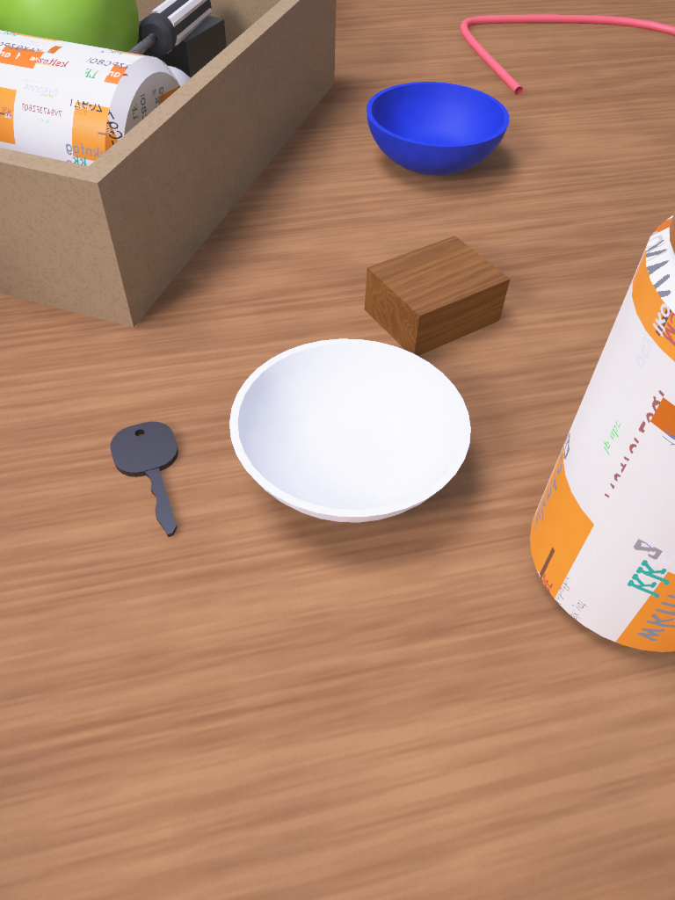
In this picture, how far from the camera is the bowl @ [350, 429]?
Roughly 29.7 centimetres.
From this vantage point, how far off is the block @ [435, 294]?
Approximately 32.3 centimetres.
Could you estimate how far the key @ [148, 461] is from the camera?
It's about 28.4 centimetres away.
Let me know the depth of the screwdriver @ [170, 25].
Depth: 43.2 centimetres.
